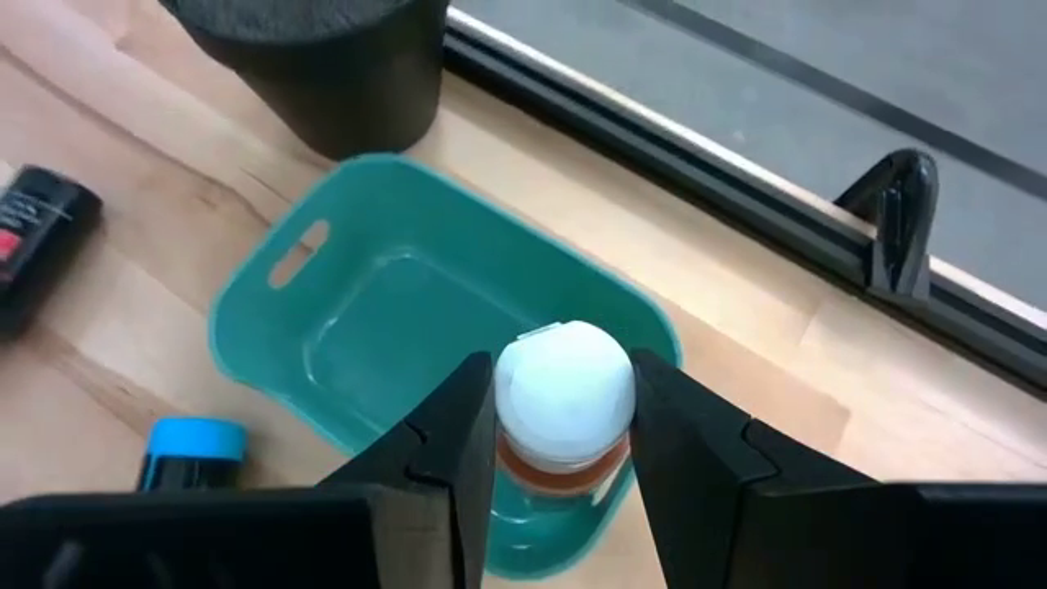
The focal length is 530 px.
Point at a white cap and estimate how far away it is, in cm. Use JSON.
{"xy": [565, 386], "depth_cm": 9.6}
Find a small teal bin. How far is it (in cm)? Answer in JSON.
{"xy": [431, 278], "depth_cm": 25.5}
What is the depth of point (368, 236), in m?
0.243
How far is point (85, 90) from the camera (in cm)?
29.9
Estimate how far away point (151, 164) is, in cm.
28.1
